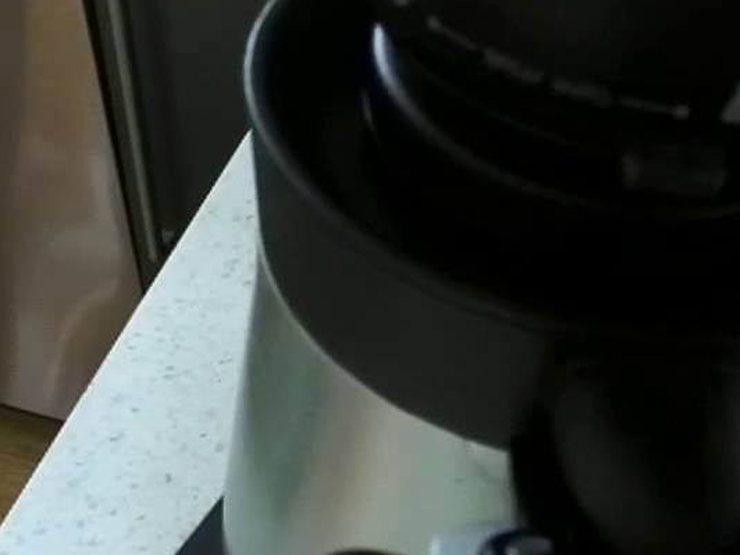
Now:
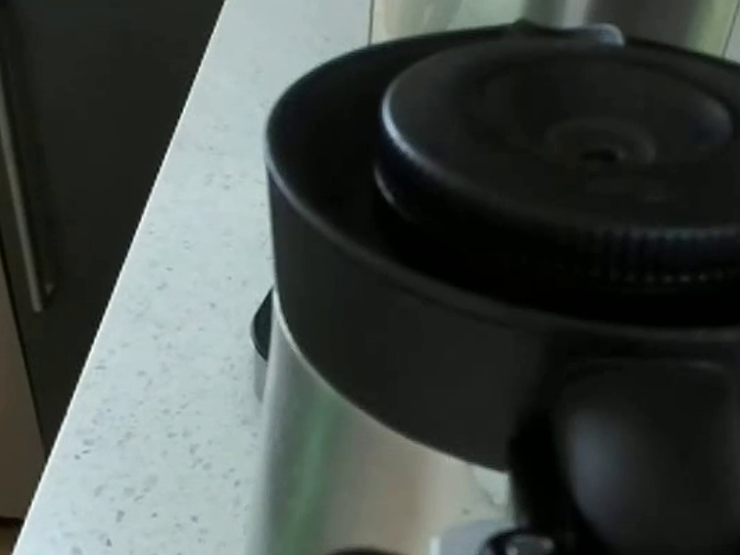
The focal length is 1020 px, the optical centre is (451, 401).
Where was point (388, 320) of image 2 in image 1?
moved
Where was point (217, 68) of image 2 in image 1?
hidden
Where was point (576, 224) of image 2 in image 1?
moved
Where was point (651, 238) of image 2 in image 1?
moved
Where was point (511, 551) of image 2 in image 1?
on the gripper
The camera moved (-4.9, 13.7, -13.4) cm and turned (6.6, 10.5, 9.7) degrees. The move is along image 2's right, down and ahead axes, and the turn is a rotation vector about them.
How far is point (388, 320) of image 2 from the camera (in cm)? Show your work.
Match in image 1: it moved, so can't triangulate
Depth by eye: about 16.1 cm
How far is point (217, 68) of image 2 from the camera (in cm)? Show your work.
Match in image 1: hidden, so can't triangulate
Depth by eye: about 65.0 cm
